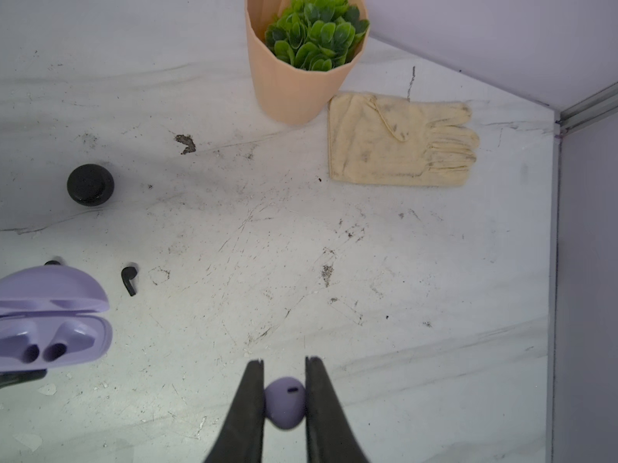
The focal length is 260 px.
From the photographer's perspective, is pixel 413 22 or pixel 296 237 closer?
pixel 296 237

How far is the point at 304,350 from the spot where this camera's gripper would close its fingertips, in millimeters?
258

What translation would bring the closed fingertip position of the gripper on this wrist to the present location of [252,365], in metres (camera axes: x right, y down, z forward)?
(-0.009, -0.005, -0.006)

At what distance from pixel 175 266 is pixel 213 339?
9.6 centimetres

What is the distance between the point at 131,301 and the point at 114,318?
0.024 m

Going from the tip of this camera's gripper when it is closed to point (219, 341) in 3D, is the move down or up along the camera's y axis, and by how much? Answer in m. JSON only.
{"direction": "down", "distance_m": 0.078}

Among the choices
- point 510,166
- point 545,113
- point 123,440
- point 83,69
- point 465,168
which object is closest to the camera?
point 123,440

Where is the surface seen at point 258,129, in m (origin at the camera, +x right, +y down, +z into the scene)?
(-0.075, -0.140, 0.368)

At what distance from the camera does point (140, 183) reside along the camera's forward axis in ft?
1.034

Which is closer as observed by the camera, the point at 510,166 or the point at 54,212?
the point at 54,212

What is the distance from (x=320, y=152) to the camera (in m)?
0.387

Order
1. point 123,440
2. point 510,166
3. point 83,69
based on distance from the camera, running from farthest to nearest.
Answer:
point 510,166 → point 83,69 → point 123,440

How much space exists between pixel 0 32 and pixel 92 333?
0.470 metres

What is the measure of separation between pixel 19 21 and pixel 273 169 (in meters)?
0.397

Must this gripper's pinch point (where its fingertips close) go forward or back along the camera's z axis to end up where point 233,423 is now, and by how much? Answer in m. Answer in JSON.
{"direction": "back", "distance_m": 0.031}

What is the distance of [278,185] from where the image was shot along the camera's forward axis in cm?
36.2

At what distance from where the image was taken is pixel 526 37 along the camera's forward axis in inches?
17.07

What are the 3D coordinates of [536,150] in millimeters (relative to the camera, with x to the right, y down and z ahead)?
(388, -132, 489)

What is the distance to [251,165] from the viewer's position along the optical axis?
357 millimetres

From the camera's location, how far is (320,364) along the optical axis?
0.291ft

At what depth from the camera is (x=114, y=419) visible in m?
0.270

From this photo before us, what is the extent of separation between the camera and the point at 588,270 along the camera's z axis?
46.4cm

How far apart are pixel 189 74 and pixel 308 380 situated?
41.5 cm

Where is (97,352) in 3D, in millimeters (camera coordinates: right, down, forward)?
(-100, 53, 114)

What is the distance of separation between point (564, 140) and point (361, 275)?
495 millimetres

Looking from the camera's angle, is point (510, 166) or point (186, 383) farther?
point (510, 166)

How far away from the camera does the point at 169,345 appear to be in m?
0.295
